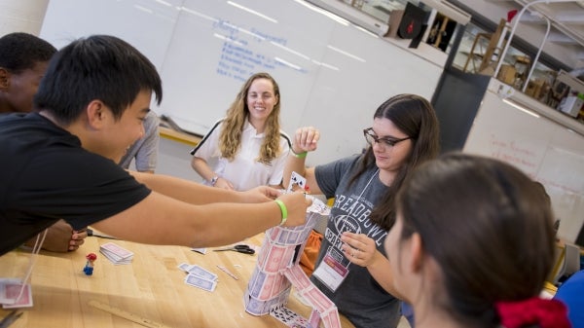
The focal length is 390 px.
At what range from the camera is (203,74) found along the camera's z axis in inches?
144

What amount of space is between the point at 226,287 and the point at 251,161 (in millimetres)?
1292

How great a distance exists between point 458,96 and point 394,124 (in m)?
3.80

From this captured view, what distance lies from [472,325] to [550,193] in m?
6.25

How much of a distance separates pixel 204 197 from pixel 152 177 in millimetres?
193

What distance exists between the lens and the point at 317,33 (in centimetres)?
393

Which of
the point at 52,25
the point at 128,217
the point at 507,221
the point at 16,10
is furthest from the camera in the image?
the point at 52,25

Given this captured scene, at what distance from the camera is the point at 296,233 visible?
1.31 m

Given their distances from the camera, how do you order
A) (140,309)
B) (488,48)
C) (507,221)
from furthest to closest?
1. (488,48)
2. (140,309)
3. (507,221)

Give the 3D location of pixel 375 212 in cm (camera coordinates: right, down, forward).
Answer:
(31, 18, 148)

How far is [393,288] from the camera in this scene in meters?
1.35

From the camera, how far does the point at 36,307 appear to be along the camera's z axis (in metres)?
0.98

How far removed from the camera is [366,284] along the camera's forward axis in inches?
58.7

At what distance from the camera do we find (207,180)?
2.59m

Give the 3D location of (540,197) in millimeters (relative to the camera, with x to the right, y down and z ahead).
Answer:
(417, 56, 657)

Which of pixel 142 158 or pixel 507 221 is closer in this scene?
pixel 507 221

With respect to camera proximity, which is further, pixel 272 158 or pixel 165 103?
pixel 165 103

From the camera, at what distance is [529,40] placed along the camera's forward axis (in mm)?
5355

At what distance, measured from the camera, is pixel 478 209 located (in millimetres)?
615

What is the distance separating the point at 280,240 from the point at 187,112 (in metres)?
2.70

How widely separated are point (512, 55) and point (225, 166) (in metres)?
4.73

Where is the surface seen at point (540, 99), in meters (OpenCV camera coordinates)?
(3.44, -0.89, 5.41)

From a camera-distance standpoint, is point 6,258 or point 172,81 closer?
point 6,258
